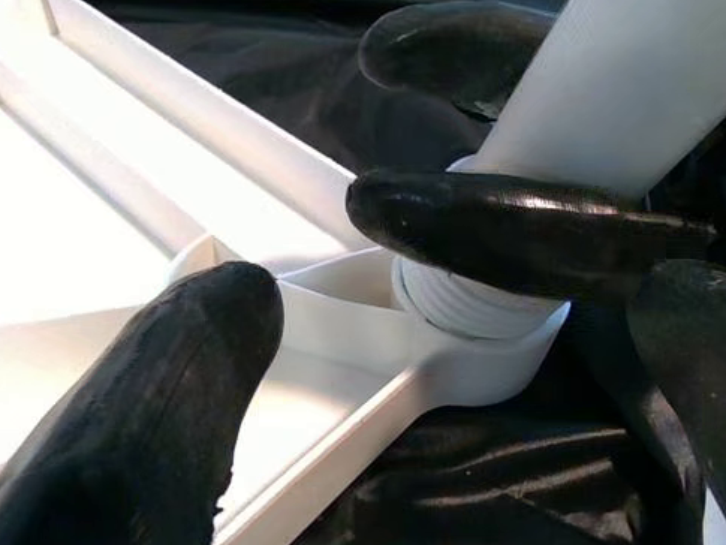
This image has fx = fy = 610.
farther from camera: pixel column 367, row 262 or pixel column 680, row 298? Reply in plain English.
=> From the camera's viewpoint, the farther of pixel column 367, row 262 and pixel column 680, row 298 is pixel column 367, row 262.
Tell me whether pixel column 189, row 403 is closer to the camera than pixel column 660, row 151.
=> Yes
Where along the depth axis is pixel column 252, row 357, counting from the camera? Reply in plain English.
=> The camera is separated from pixel column 252, row 357 by 8.7 centimetres.
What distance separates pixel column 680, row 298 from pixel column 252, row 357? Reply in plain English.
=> The Euclidean distance from pixel column 680, row 298 to pixel column 252, row 357 measures 6.1 centimetres.
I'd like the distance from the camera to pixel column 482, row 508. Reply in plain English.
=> From the viewpoint of this photo, pixel column 482, row 508 is 17.4 centimetres away.
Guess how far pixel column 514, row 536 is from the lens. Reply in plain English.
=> Along the camera's viewing axis, pixel column 514, row 536 is 16.9 centimetres out.
